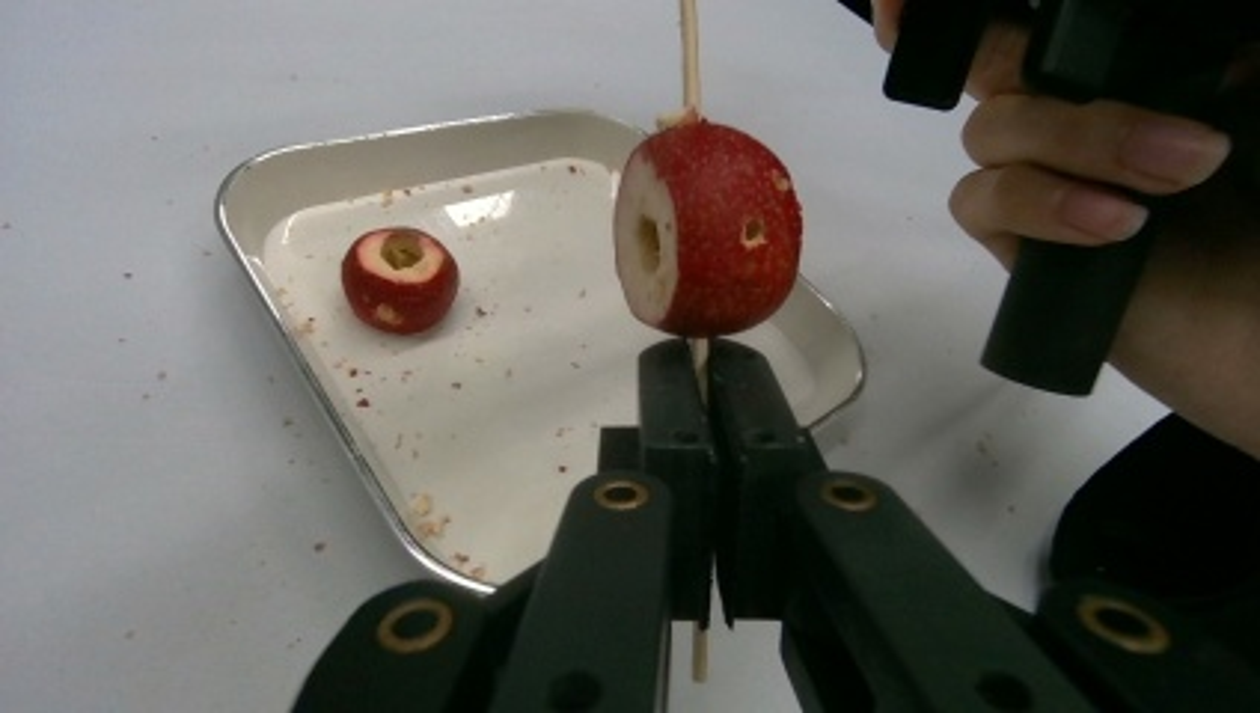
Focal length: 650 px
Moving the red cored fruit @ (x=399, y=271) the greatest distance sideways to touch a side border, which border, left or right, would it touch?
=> Right
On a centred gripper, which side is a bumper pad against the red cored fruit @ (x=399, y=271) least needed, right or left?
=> Right
